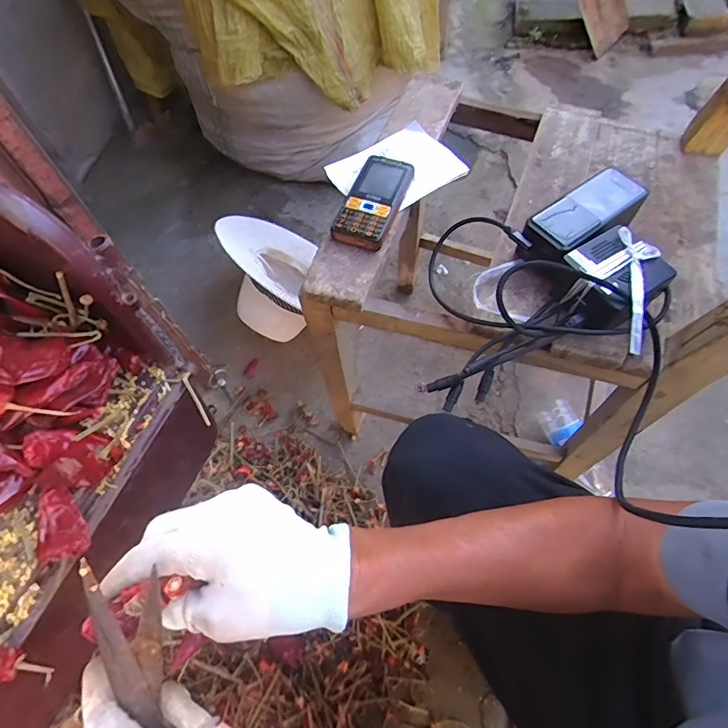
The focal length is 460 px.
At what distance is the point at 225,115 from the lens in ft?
3.282

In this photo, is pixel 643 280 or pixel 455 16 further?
pixel 455 16

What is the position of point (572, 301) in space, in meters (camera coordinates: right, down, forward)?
(0.196, -0.059, 0.431)

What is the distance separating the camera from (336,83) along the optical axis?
830mm

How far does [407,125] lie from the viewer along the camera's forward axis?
0.587 m

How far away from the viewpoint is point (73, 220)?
1.677 feet

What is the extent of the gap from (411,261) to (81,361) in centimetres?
61.9

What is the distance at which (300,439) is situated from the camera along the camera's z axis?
0.835m

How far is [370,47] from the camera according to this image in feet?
2.704

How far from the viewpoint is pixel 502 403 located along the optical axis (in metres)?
0.868

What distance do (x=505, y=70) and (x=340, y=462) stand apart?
3.734 ft

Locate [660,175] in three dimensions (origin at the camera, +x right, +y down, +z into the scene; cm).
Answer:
(33.0, -21.0, 50.9)

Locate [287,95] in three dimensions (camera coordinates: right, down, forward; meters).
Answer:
(-0.145, -0.509, 0.868)

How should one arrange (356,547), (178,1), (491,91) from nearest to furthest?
(356,547)
(178,1)
(491,91)

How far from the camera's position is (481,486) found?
1.199 feet

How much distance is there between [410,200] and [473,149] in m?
0.636

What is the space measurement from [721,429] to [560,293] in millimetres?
593

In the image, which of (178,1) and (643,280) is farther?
(178,1)

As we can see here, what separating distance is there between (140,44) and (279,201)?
0.442 meters

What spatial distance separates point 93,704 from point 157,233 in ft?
3.389

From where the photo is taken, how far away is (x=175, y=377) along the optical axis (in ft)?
1.587

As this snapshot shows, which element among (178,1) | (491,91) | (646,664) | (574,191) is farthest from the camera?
(491,91)

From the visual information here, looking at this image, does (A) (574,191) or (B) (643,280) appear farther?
(A) (574,191)
